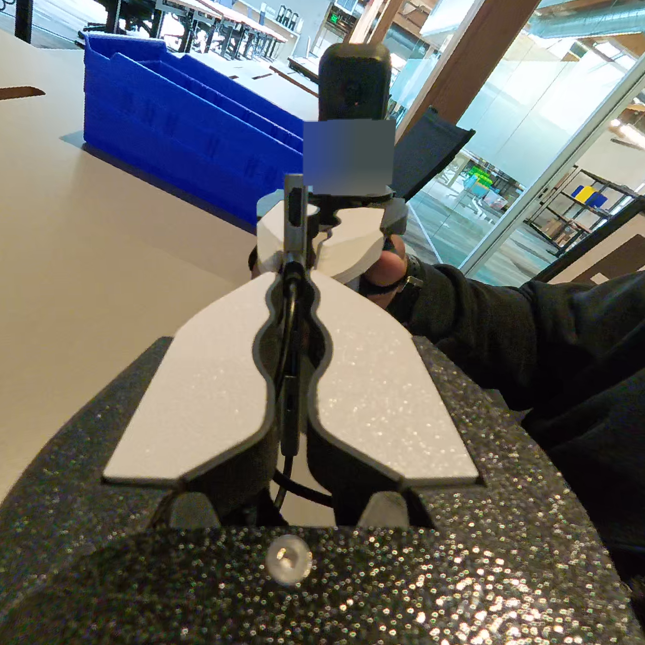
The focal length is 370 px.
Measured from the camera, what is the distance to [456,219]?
3.980 meters

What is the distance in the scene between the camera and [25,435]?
0.162m

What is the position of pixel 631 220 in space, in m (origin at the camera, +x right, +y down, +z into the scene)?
(0.592, -0.202, 0.768)

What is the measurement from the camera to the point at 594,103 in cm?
301.5

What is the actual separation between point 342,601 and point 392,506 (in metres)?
0.017

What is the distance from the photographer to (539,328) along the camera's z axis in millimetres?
392

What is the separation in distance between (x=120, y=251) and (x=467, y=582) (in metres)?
0.310

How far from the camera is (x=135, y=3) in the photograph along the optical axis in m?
3.369

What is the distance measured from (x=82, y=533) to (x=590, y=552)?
0.076 metres

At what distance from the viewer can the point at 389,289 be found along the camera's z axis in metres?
0.235

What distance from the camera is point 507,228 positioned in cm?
303.3

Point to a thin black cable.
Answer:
(292, 313)

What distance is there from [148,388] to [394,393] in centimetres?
5.4

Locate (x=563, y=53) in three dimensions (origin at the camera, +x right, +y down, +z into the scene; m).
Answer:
(2.291, -2.618, 3.696)

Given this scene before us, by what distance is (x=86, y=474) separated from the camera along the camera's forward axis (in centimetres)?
6.2
